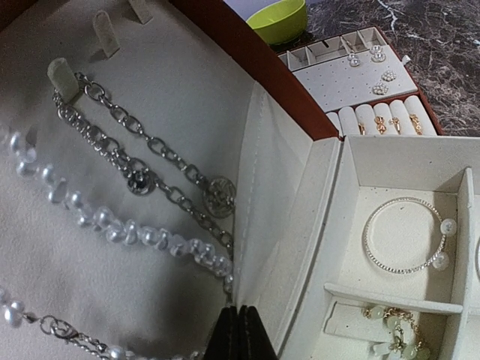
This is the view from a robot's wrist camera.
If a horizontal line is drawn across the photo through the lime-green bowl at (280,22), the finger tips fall below it.
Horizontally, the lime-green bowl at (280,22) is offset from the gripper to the right.
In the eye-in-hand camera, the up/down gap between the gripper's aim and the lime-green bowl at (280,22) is 0.170 m up.
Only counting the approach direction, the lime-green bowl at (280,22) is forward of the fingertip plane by 0.336 m.
